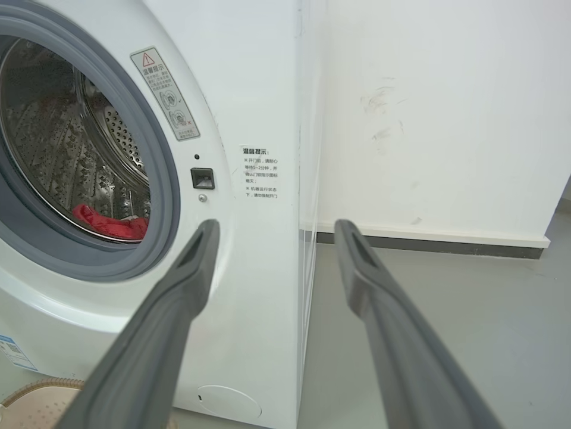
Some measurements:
What's the camera's distance to pixel (276, 337)? (Unit: mm) No need to be exact. Just the number.
374
Pixel (276, 337) and pixel (470, 162): distance? (Unit: mm) No need to be exact. Just the number.
736
Pixel (201, 58) — depth? (Unit: mm) No need to be exact. Just the number.
220
What depth would a depth sensor at the camera report for pixel (470, 162)? (Unit: mm) No need to be exact. Just the number.
806
the camera and pixel (492, 53) less than 400 mm apart? (yes/no)
no
Along the viewing direction, how far away is pixel (0, 155)? (Unit: mm) No need to be exact. Just the number.
411
How far is pixel (361, 148) from where the picture was taken? (Unit: mm) No need to be exact. Just the number.
845
